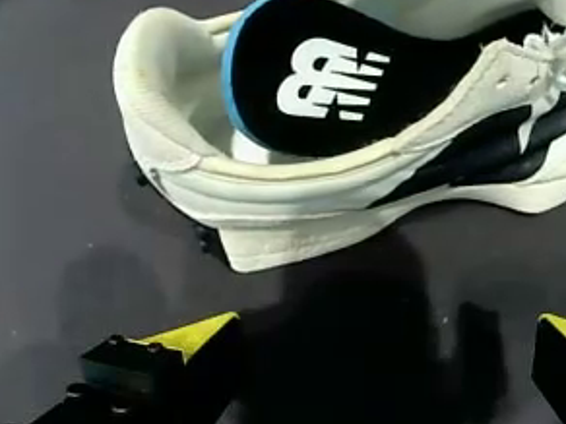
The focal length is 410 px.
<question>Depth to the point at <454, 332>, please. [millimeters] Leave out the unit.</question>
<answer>180</answer>
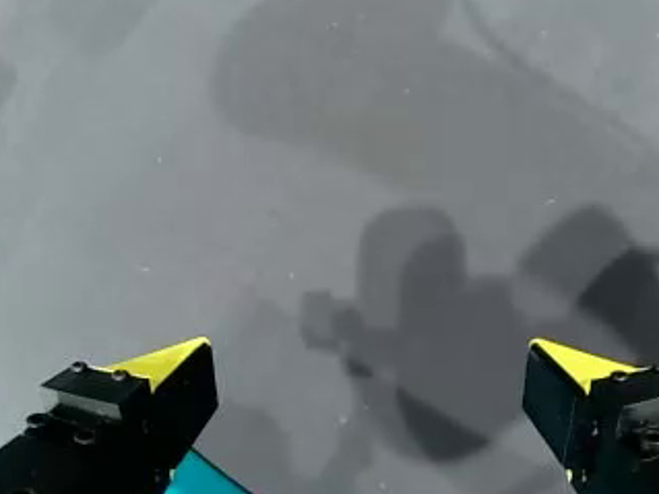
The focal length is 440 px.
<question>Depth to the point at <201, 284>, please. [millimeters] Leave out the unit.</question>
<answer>320</answer>
